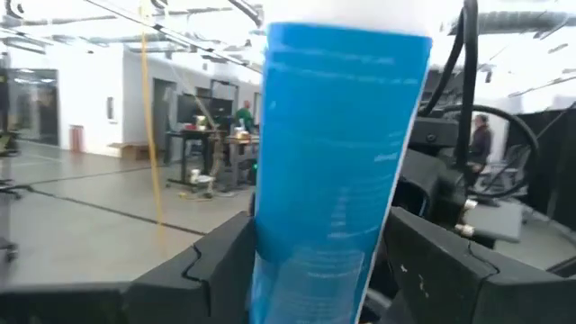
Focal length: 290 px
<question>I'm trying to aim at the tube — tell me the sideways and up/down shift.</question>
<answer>Depth aside, aligning with the tube needs a move of 0.1 centimetres to the right and 3.0 centimetres up.</answer>
